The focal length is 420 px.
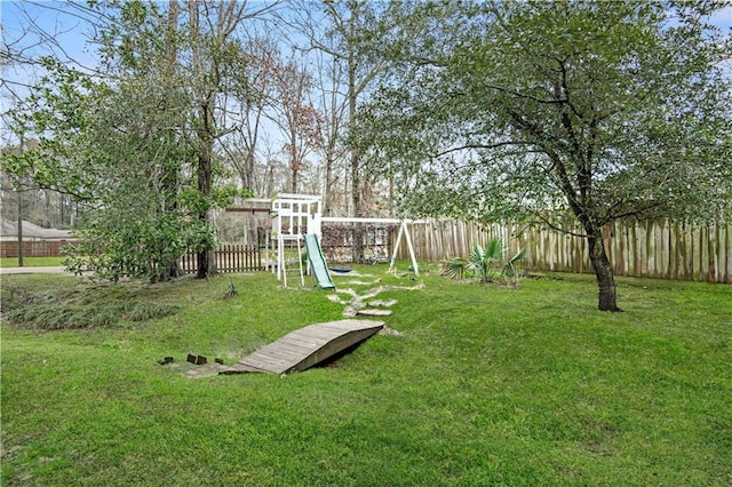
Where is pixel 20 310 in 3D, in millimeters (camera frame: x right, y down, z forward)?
(-6235, 1206, 7551)

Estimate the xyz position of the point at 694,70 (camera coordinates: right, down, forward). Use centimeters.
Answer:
(361, -190, 460)

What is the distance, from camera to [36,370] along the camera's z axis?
3.99 metres

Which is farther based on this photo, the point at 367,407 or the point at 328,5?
the point at 328,5

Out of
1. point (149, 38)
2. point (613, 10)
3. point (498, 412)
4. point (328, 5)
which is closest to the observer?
point (498, 412)

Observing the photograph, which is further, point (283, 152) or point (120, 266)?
point (283, 152)

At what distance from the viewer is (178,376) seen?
13.3ft

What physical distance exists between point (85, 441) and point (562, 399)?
364cm

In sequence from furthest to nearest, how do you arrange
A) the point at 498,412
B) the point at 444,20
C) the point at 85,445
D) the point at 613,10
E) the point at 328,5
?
the point at 328,5 > the point at 444,20 > the point at 613,10 > the point at 498,412 > the point at 85,445

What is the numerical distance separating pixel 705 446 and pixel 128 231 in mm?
8324

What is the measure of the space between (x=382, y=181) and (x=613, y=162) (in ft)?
10.3

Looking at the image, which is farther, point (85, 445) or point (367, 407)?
point (367, 407)

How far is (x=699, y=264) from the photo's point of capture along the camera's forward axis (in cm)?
742

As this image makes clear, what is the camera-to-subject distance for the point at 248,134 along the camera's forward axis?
19.2 meters

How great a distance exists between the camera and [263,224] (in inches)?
956

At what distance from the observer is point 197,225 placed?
32.4 ft

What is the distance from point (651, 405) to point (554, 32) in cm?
348

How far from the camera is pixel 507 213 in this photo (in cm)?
496

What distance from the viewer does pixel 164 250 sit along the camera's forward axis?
898 centimetres

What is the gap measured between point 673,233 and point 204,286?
9743 millimetres

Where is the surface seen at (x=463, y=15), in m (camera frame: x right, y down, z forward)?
(1.23, -2.86, 5.25)

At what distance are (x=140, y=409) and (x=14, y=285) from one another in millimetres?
10133

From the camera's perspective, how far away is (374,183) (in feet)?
22.0
